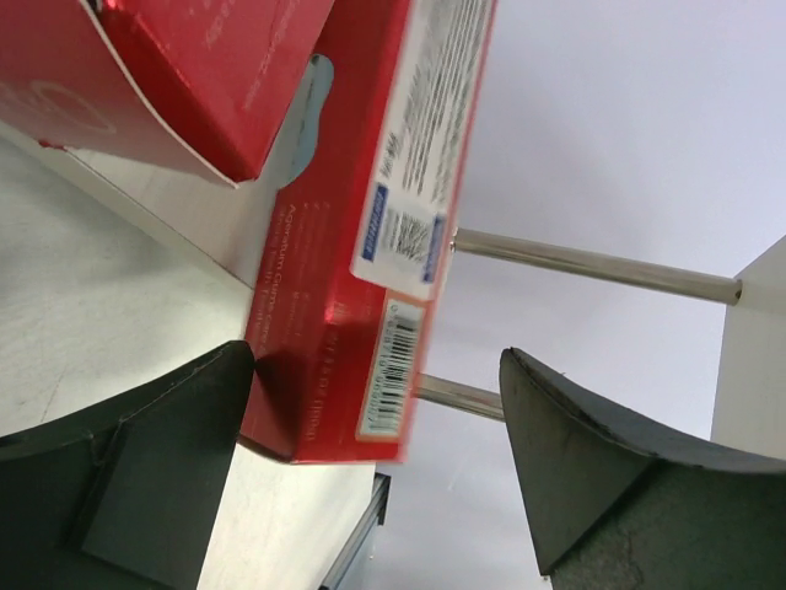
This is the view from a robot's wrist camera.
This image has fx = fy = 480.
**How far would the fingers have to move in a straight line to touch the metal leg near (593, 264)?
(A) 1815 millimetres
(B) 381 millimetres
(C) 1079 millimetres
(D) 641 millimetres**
B

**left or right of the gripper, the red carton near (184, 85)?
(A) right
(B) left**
B

